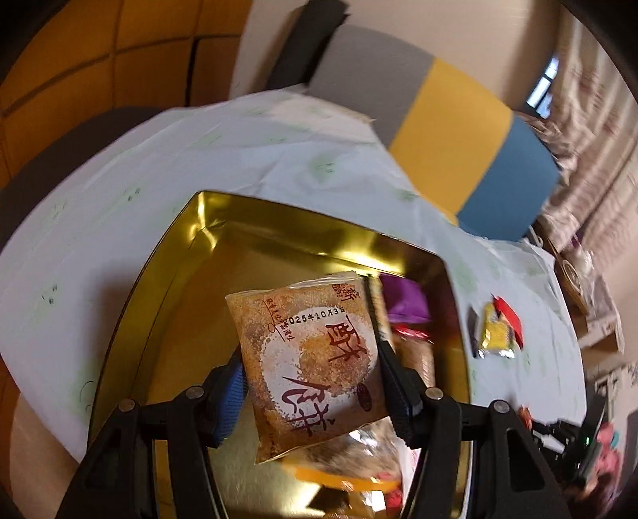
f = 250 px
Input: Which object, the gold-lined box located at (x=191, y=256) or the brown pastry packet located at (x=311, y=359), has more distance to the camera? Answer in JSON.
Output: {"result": "gold-lined box"}
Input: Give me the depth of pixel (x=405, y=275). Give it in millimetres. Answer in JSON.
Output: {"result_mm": 272}
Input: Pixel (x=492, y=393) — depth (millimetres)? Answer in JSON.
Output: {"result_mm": 236}
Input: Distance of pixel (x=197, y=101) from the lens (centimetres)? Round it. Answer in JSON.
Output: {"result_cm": 81}
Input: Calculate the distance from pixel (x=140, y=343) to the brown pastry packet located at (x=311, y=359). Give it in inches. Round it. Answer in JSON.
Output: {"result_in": 6}
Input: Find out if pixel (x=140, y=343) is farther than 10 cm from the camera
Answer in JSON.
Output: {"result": true}
